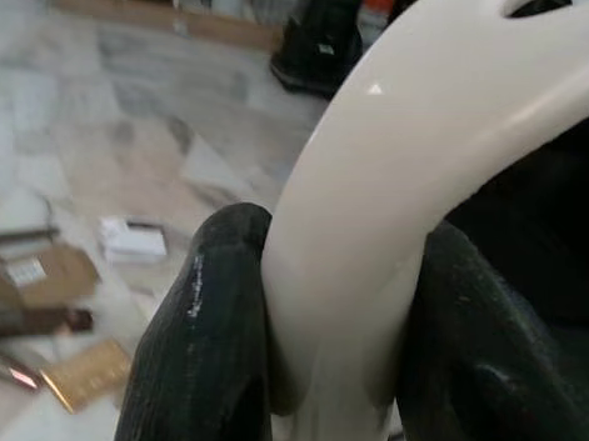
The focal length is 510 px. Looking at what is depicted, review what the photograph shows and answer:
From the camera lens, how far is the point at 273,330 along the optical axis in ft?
0.22

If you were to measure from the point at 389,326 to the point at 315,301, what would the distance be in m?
0.01

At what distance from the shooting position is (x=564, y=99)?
0.09 metres

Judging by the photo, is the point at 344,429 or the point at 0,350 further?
the point at 0,350

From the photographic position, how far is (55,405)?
812 millimetres

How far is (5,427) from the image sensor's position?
0.77 meters

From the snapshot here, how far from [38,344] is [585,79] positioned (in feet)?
3.21

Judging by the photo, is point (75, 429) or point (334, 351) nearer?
point (334, 351)

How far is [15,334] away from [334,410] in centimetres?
95.3

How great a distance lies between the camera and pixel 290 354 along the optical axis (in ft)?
0.23

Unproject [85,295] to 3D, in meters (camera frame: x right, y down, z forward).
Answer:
(-0.421, 0.151, 0.987)

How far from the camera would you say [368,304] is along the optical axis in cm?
6.3

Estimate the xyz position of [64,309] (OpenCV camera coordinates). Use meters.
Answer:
(-0.430, 0.166, 0.911)

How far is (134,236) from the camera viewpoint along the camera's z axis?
1.12 meters

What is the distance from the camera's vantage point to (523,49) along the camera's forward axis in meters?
0.09

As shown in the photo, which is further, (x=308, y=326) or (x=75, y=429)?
(x=75, y=429)

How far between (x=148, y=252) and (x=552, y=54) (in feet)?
3.54
